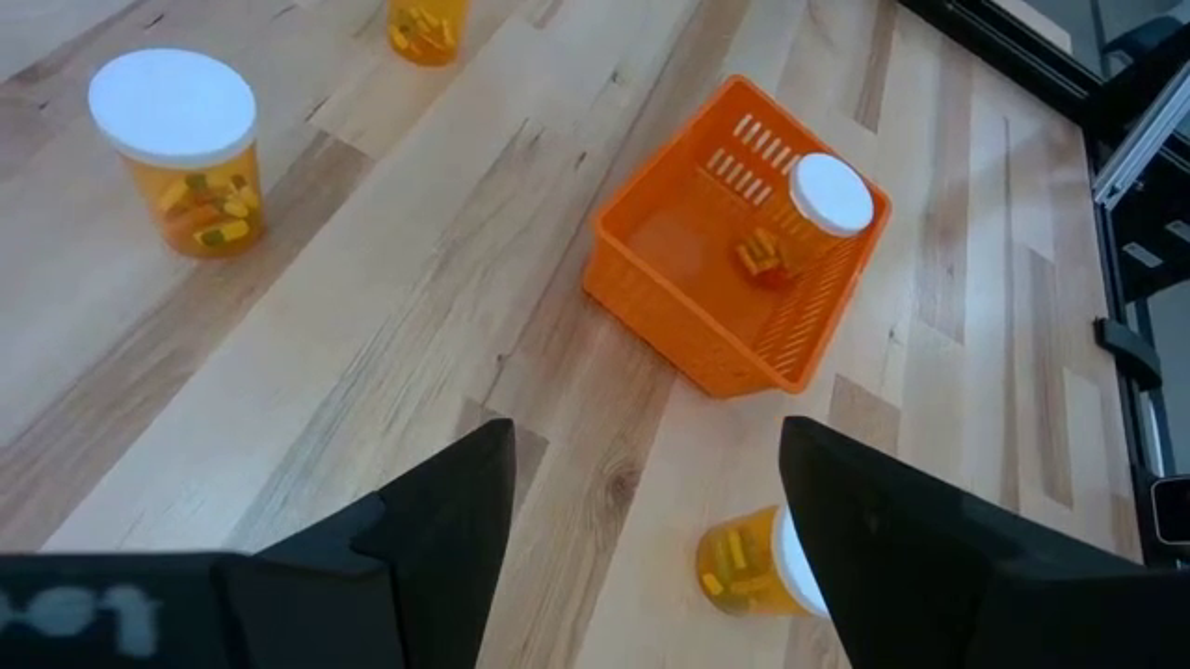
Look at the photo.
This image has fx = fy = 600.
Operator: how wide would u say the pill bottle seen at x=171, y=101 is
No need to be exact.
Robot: 0.05 meters.
